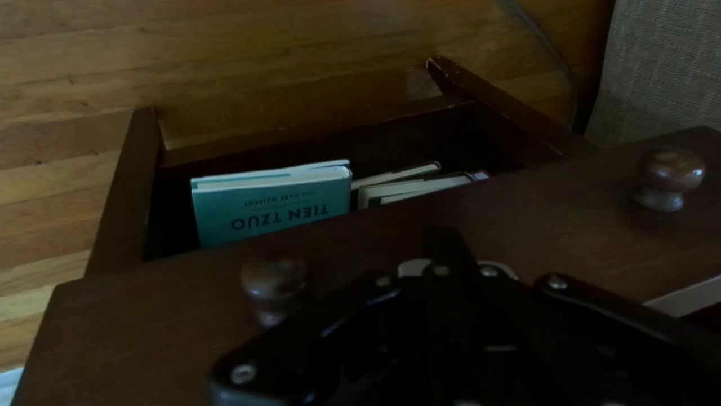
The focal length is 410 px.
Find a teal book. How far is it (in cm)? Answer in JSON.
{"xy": [249, 203], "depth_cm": 41.4}
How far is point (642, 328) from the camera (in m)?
0.100
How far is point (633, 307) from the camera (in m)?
0.109
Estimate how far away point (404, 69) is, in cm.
64.0
